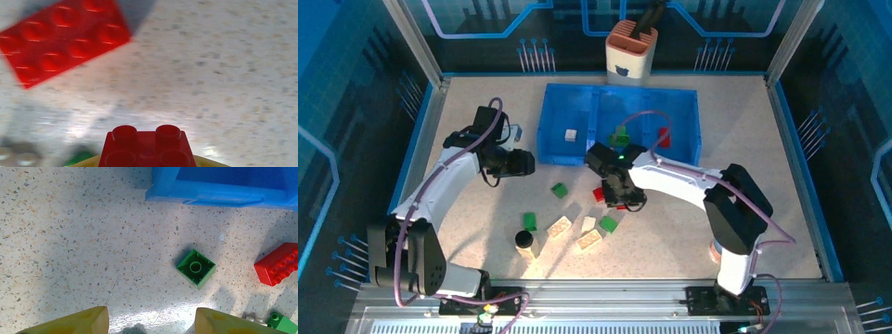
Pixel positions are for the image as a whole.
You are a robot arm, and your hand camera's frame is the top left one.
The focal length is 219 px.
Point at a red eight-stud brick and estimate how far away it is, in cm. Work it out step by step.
Position in the image: (62, 31)
Endpoints: (8, 61), (119, 8)
Apparent size = √((119 − 8)² + (61 − 8)²) = 123 px
Physical size ≈ 6.1 cm
Depth = focal length × physical size ÷ apparent size = 219 × 6.1 ÷ 123 = 10.9 cm
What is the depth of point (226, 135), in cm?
14.4
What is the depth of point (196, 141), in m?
0.145
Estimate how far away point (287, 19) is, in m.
0.123
